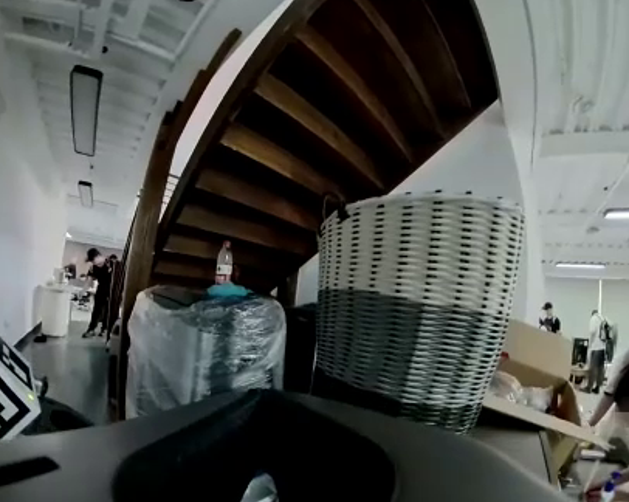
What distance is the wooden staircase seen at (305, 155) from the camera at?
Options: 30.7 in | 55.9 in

55.9 in

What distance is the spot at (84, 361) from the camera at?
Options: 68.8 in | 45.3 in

68.8 in

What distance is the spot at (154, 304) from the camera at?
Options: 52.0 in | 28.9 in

28.9 in

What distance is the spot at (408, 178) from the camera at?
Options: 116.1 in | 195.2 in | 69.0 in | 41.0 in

69.0 in

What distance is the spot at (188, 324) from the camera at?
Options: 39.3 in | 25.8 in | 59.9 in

25.8 in

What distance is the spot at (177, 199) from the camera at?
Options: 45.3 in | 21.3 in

45.3 in

